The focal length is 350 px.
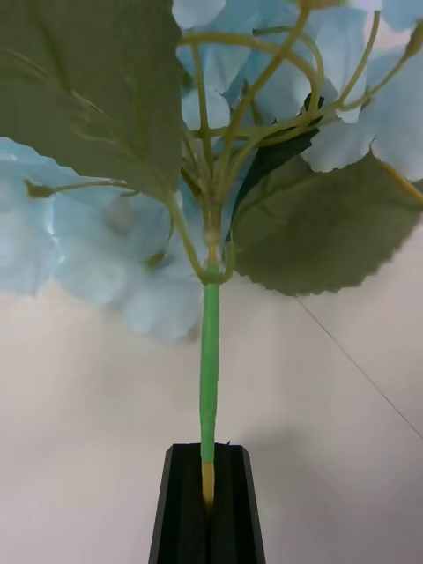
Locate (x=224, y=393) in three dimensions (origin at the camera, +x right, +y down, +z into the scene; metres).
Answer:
(0.006, 0.044, 0.136)

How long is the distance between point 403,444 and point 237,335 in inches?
2.81

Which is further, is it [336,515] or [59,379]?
[59,379]

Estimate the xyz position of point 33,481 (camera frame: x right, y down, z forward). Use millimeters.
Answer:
(-72, 82, 140)

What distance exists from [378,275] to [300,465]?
3.09 inches

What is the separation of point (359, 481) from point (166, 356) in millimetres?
85

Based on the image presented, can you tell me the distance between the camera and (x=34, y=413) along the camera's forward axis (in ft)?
0.478

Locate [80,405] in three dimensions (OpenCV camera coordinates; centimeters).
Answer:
(-5.4, 5.2, 14.3)

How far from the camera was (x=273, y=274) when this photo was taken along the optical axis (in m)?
0.139

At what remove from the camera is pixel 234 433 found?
133 mm

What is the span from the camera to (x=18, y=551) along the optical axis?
5.36 inches

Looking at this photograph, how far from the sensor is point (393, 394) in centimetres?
12.7

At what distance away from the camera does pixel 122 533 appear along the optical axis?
0.432ft

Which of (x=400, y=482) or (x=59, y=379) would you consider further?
(x=59, y=379)

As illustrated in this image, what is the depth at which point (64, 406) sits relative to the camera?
144 millimetres

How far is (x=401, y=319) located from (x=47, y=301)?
0.485ft

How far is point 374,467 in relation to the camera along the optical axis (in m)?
0.123

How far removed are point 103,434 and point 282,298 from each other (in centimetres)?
9.1

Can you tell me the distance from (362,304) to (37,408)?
5.55 inches

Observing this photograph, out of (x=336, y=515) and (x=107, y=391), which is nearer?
(x=336, y=515)

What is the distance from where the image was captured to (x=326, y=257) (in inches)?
5.40
